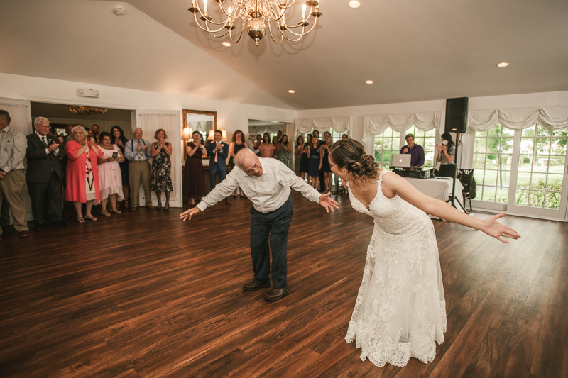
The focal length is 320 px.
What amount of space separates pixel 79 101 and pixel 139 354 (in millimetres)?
5913

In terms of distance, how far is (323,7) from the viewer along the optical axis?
4.55 m

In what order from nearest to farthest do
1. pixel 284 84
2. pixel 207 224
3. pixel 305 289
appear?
pixel 305 289, pixel 207 224, pixel 284 84

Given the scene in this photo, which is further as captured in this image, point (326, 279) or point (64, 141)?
point (64, 141)

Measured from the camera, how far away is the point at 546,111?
19.3 feet

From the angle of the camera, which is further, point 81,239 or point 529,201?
point 529,201

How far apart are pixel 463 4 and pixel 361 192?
3.65m

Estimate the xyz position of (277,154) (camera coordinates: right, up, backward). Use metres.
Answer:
(-0.20, 1.00, -9.34)

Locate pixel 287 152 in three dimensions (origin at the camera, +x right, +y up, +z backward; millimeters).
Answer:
(95, 1081, -9469)

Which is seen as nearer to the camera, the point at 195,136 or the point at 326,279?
the point at 326,279

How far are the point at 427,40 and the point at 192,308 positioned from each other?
16.6ft

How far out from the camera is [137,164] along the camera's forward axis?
20.2 feet

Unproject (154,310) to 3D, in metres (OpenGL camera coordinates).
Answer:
(-0.99, -0.92, -2.42)

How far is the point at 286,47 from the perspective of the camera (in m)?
6.15

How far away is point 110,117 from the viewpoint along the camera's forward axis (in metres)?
11.6

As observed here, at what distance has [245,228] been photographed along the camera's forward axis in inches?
195

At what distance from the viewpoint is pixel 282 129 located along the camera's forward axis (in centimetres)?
1350

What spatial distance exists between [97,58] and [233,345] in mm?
5952

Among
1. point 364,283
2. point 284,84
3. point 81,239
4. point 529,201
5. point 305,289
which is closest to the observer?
point 364,283

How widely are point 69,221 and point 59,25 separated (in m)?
3.12

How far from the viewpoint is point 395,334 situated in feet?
6.06

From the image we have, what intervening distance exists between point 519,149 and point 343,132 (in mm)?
4242

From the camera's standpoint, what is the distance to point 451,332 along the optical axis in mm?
2158
